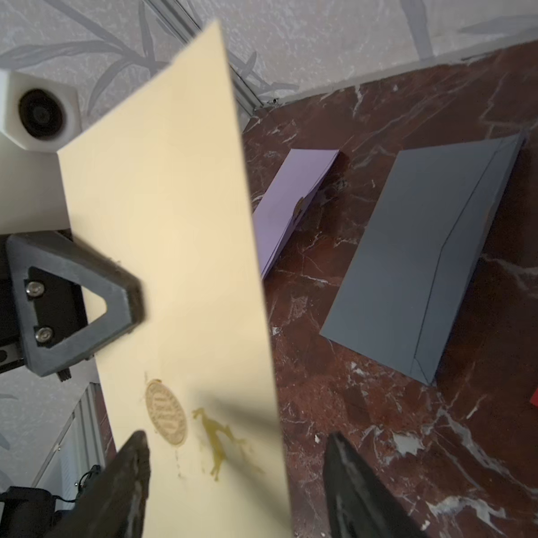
Query: need width of the grey envelope
Result: 4.4 inches
Query: From the image, estimate how long the grey envelope really is.
Result: 8.7 inches
